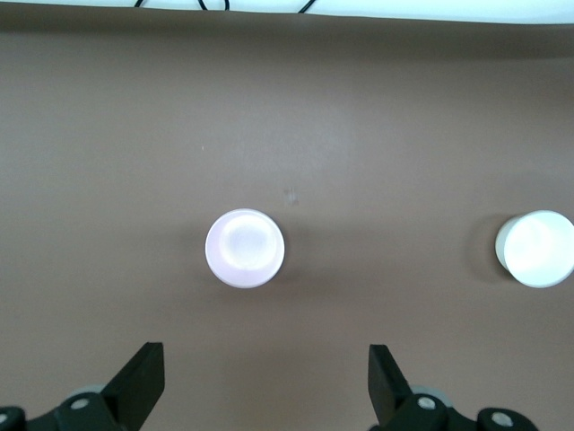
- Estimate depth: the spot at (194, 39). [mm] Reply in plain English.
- From where the picture was taken, the spot at (194, 39) is about 534 mm away.
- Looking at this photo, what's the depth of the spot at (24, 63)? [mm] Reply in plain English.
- The range from the camera to the spot at (24, 63) is 534 mm.
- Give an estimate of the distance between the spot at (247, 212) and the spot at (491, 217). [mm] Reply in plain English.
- A straight line from the spot at (247, 212) to the spot at (491, 217) would be 401 mm long.
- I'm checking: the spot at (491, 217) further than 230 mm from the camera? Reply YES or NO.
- YES.
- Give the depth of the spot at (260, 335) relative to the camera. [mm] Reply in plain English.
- From where the picture was taken, the spot at (260, 335) is about 584 mm away.
